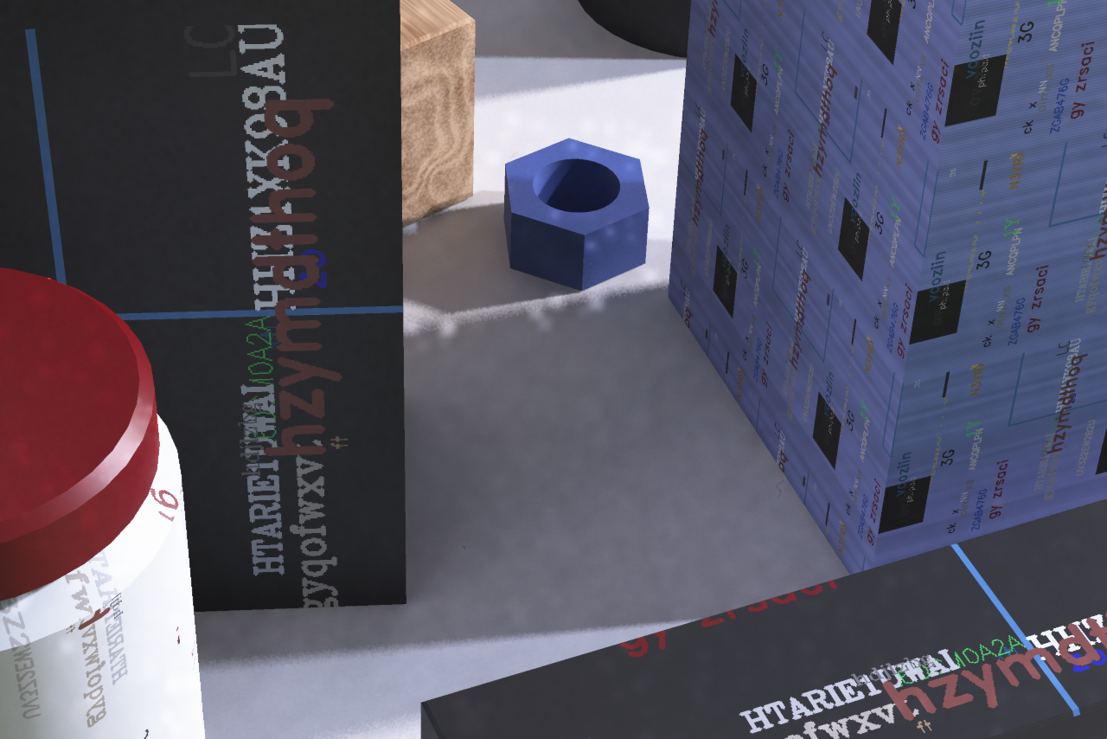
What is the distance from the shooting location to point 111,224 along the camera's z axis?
1.486 ft

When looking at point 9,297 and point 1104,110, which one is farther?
point 1104,110

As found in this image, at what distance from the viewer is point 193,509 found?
1.644 feet

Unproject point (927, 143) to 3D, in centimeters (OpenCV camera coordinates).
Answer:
(6.6, -4.0, 45.6)

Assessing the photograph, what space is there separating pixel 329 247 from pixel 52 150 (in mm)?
52

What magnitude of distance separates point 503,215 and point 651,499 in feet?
0.333

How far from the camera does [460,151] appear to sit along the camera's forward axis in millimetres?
612

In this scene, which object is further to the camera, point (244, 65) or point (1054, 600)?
point (1054, 600)

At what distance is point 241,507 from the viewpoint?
1.646 feet

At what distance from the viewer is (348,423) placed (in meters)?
0.489

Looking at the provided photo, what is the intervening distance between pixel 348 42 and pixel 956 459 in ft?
0.512

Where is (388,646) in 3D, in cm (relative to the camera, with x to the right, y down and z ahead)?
(-3.3, 5.6, 51.6)

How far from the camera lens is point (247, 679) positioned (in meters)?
0.509

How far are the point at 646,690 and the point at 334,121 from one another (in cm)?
11.5

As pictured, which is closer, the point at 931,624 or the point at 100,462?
the point at 100,462

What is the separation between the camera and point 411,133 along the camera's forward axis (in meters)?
0.598

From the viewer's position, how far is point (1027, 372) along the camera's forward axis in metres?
0.500
